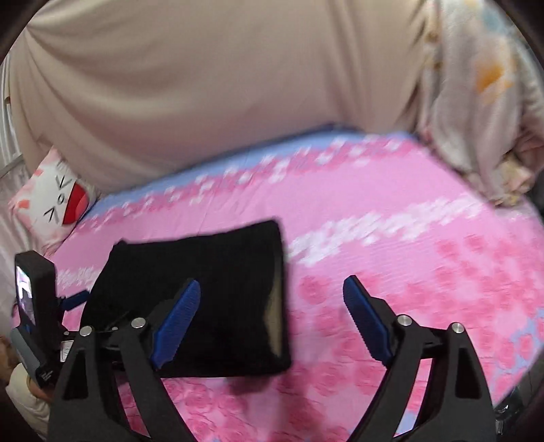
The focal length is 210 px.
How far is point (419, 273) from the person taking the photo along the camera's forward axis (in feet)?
0.65

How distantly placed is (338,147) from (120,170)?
2.114 feet

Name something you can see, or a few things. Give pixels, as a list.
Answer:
- pale floral blanket [476,119]
- folded pants [221,272]

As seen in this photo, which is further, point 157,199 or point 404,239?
point 157,199

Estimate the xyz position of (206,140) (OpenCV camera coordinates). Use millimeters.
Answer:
(-178, -228, 522)

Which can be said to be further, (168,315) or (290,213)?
(290,213)

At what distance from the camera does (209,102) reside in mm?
431

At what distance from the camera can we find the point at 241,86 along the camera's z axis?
42.0 centimetres

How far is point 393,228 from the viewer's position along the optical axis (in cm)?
26.5

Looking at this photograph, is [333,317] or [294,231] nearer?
[333,317]

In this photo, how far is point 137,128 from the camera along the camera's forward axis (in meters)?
0.42

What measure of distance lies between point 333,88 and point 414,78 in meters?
0.24

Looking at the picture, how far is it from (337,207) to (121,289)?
35.7cm

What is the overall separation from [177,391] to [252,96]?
57.1 centimetres

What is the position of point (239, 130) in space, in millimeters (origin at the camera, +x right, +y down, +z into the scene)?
(-87, -253, 521)

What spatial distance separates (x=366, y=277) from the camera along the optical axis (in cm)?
21.8

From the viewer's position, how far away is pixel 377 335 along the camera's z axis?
0.07m

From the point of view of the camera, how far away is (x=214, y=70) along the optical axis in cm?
37.0
